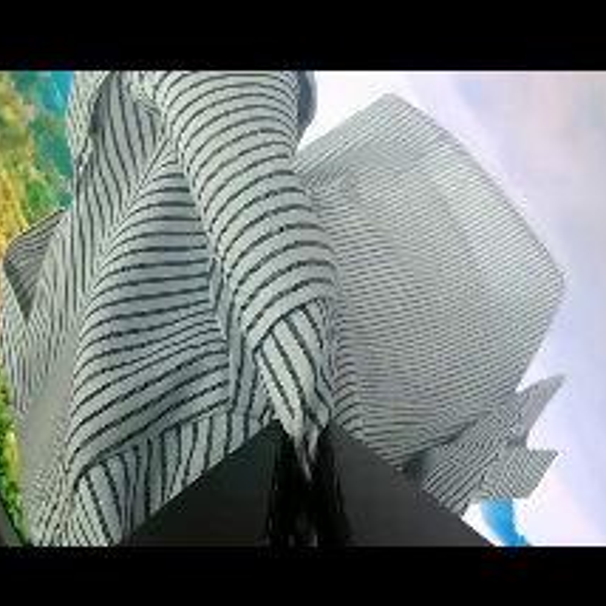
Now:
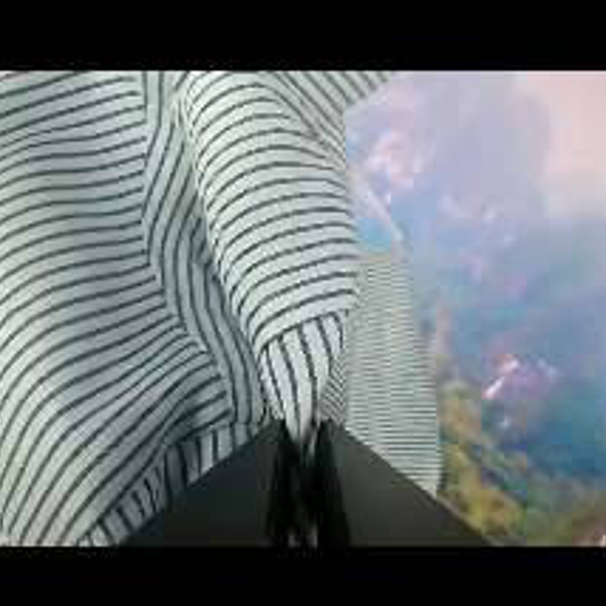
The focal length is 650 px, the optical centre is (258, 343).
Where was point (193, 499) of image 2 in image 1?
on the gripper
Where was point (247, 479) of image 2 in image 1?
on the gripper
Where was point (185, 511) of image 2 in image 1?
on the gripper
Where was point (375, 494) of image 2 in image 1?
on the gripper
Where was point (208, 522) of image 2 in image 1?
on the gripper
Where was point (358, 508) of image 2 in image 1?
on the gripper
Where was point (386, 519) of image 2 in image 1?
on the gripper
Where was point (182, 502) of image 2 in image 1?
on the gripper
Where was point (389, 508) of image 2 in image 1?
on the gripper
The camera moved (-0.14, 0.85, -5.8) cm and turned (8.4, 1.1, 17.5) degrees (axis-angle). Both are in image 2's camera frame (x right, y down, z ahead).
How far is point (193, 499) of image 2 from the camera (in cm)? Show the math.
Same point in image 1: it moves with the camera, so can't triangulate
Depth by eye ~ 11.8 cm
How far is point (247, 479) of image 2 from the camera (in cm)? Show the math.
Same point in image 1: it moves with the camera, so can't triangulate
Depth by eye ~ 12.7 cm
